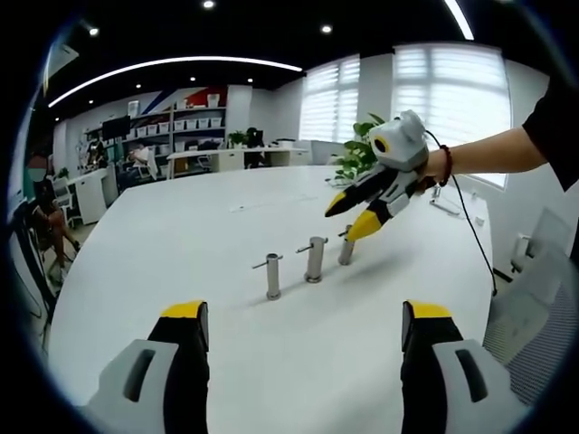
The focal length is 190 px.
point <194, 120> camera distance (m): 4.020
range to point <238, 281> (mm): 252
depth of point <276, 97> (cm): 507.4
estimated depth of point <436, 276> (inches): 10.8
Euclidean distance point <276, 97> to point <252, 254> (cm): 619.0
